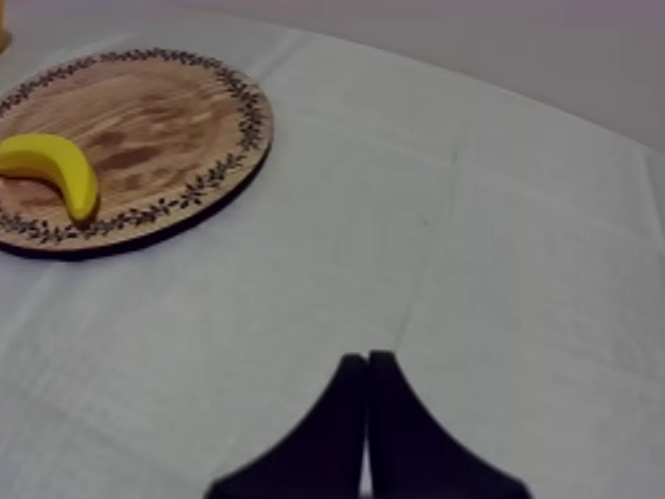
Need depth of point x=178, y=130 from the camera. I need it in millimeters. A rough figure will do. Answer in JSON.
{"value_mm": 421}
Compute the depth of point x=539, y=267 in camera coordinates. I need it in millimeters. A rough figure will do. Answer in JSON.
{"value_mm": 380}
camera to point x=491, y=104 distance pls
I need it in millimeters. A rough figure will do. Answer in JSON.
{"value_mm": 549}
